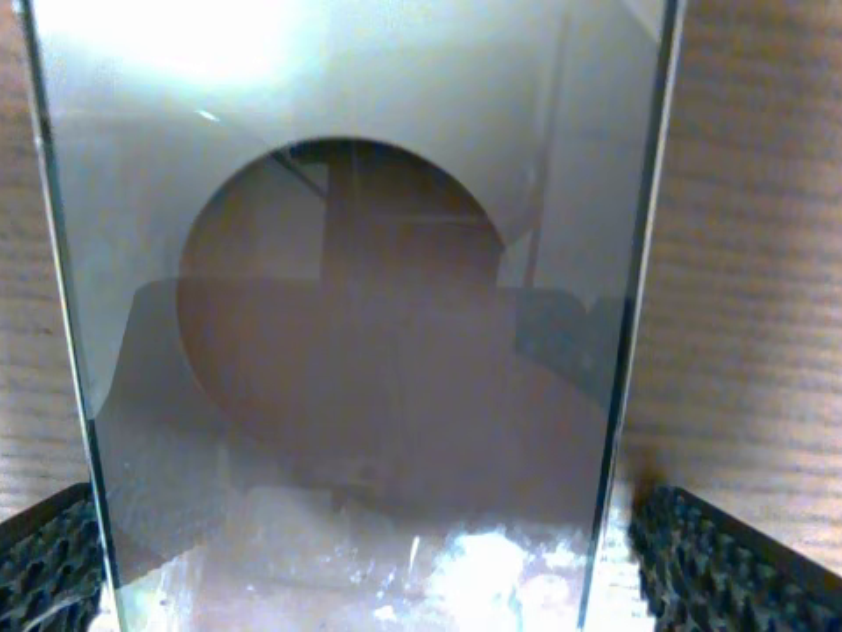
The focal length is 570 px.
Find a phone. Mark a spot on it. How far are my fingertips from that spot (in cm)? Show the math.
Where the fingertips would meet: at (373, 518), depth: about 9.5 cm
Phone: at (349, 174), depth: about 8.0 cm
Ahead = object depth - fingertip depth = 8.0 - 9.5 = -1.5 cm
Right of the fingertips: about -0.3 cm
Down from the fingertips: about -5.3 cm
Distance = sqrt(ahead^2 + right^2 + down^2) = sqrt((-1.5)^2 + (-0.3)^2 + (-5.3)^2) = 5.5 cm
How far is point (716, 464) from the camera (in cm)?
9.3
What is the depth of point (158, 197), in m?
0.080
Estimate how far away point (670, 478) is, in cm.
9.4
